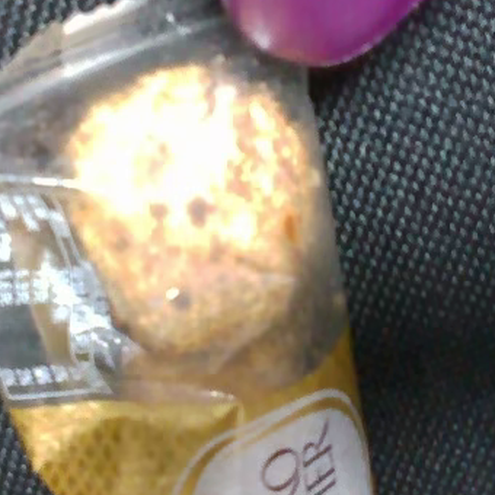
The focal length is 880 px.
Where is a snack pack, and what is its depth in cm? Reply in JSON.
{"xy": [120, 195], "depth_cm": 10.3}
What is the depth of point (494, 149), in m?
0.127
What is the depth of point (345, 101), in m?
0.125
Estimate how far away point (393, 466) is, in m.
0.145
